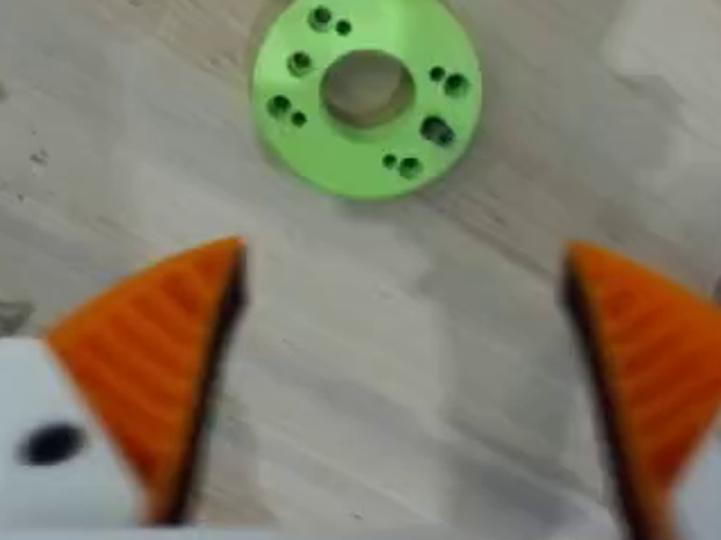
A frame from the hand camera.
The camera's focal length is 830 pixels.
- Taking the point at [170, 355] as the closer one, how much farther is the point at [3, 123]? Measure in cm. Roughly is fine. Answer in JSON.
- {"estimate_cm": 20}
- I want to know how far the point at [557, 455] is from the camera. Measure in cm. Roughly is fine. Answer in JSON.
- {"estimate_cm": 43}
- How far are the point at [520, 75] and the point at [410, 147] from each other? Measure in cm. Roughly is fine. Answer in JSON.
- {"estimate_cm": 6}
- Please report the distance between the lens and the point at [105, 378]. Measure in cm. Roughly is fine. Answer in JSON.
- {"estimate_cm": 14}
